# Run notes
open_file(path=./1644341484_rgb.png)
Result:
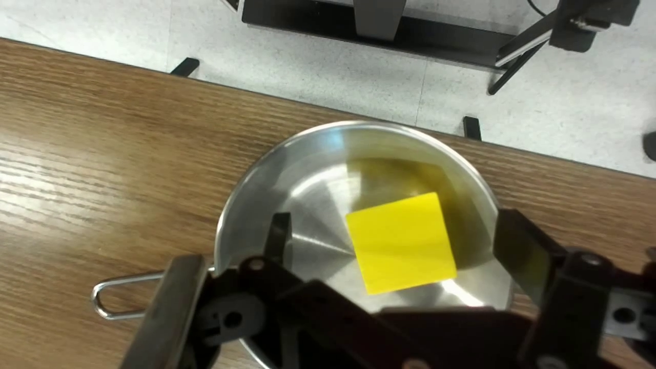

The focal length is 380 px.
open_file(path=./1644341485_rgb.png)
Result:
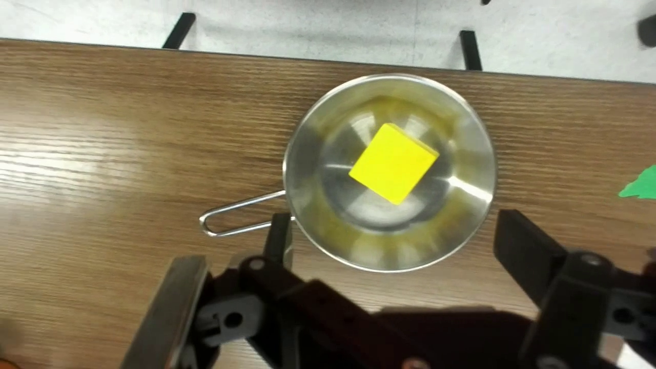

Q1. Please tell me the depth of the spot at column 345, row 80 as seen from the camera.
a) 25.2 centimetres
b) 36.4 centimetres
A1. a)

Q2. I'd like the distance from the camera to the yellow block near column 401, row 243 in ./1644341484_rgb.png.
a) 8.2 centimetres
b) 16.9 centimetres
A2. b)

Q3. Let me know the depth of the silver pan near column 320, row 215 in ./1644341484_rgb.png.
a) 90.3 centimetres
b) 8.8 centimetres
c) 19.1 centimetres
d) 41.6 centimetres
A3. c)

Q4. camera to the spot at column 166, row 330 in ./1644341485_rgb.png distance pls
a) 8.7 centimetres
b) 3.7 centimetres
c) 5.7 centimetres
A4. a)

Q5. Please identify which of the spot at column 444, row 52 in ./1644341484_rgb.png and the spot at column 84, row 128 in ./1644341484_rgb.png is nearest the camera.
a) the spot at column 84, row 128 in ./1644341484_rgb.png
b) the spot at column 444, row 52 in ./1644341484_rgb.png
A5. a)

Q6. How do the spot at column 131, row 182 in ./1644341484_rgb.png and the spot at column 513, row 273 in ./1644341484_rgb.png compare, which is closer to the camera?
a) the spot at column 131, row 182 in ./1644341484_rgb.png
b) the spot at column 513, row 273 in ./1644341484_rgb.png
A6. b)

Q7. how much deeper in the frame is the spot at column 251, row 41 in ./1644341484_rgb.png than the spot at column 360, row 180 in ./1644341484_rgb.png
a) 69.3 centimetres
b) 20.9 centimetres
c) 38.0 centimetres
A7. a)

